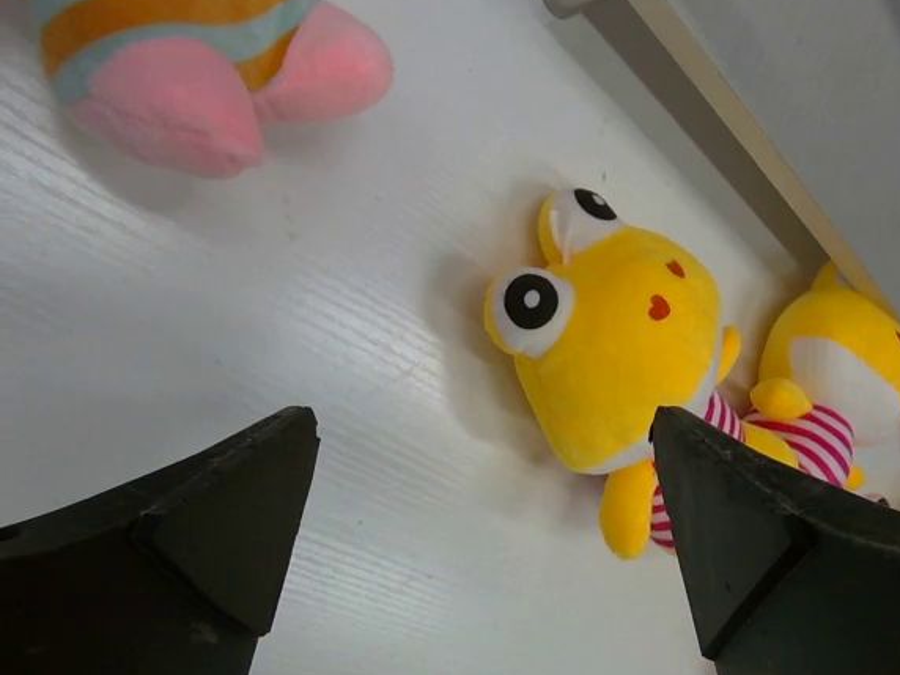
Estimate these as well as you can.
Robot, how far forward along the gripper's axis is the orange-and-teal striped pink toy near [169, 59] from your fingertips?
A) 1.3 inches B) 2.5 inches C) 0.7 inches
B

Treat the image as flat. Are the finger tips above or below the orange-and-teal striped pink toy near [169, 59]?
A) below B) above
A

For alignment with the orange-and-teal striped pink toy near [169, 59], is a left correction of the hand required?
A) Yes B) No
A

